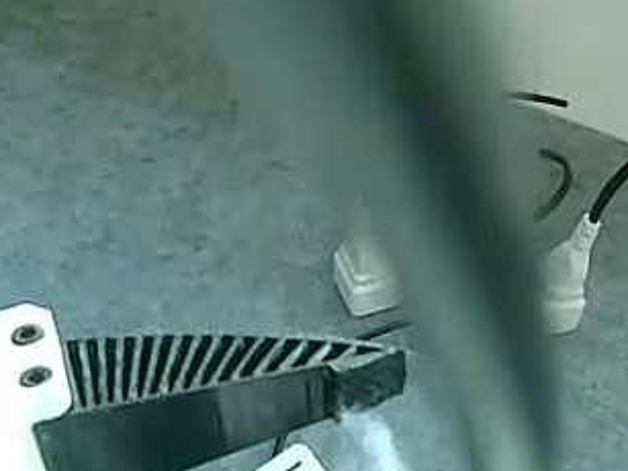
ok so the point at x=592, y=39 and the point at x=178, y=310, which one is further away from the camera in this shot The point at x=592, y=39
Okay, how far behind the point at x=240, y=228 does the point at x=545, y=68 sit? 0.088m
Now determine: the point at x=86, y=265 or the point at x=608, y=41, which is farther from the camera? The point at x=608, y=41
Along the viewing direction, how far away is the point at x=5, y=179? 0.468m
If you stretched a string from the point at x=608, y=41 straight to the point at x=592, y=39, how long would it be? 0.009m
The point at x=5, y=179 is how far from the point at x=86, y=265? 0.073m
